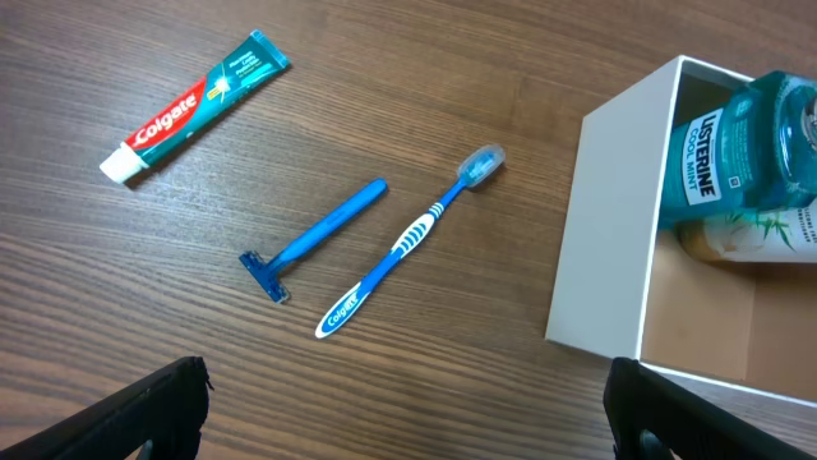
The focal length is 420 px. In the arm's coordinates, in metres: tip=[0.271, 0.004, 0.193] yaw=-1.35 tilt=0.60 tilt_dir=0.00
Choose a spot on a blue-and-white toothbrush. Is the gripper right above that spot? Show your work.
Blue-and-white toothbrush: at (487, 159)
Going straight down, the gripper lands at: (363, 315)
Gap right in the picture ≈ 0.085 m
Gap up in the picture ≈ 0.115 m
Picture right, in the arm's axes = (cos(yaw), sin(yaw)) = (cos(-1.35), sin(-1.35)) = (0.219, -0.976)
Picture up, in the arm's axes = (-sin(yaw), cos(yaw)) = (0.976, 0.219)
Move = gap right × picture right + gap up × picture up = 0.085 × (0.219, -0.976) + 0.115 × (0.976, 0.219) = (0.131, -0.058) m
Target = tip + move = (0.271, 0.004) + (0.131, -0.058) = (0.402, -0.054) m
Distance to move = √(0.131² + (-0.058)²) = 0.143 m
Lined up (within 0.02 m)? 0.143 ≥ 0.02, so no
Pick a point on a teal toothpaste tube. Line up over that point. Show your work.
Teal toothpaste tube: at (257, 61)
Going straight down, the gripper lands at: (363, 315)
Gap right in the picture ≈ -0.082 m
Gap up in the picture ≈ 0.179 m
Picture right, in the arm's axes = (cos(yaw), sin(yaw)) = (cos(-1.35), sin(-1.35)) = (0.219, -0.976)
Picture up, in the arm's axes = (-sin(yaw), cos(yaw)) = (0.976, 0.219)
Move = gap right × picture right + gap up × picture up = -0.082 × (0.219, -0.976) + 0.179 × (0.976, 0.219) = (0.157, 0.119) m
Target = tip + move = (0.271, 0.004) + (0.157, 0.119) = (0.428, 0.123) m
Distance to move = √(0.157² + 0.119²) = 0.197 m
Lined up already (within 0.02 m)? 0.197 ≥ 0.02, so no
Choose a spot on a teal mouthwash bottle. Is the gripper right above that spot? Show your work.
Teal mouthwash bottle: at (742, 155)
Going straight down, the gripper lands at: (363, 315)
Gap right in the picture ≈ 0.183 m
Gap up in the picture ≈ 0.089 m
Picture right, in the arm's axes = (cos(yaw), sin(yaw)) = (cos(-1.35), sin(-1.35)) = (0.219, -0.976)
Picture up, in the arm's axes = (-sin(yaw), cos(yaw)) = (0.976, 0.219)
Move = gap right × picture right + gap up × picture up = 0.183 × (0.219, -0.976) + 0.089 × (0.976, 0.219) = (0.127, -0.159) m
Target = tip + move = (0.271, 0.004) + (0.127, -0.159) = (0.398, -0.155) m
Distance to move = √(0.127² + (-0.159)²) = 0.203 m
Lined up (within 0.02 m)? 0.203 ≥ 0.02, so no
